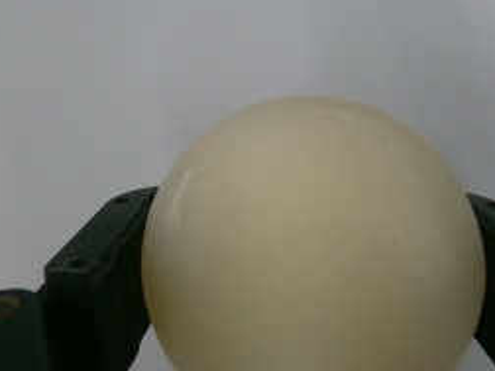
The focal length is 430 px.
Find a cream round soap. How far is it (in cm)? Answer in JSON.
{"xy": [315, 258], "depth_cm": 7.2}
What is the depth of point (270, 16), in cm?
14.5
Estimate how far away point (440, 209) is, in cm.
7.6
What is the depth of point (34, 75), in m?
0.147
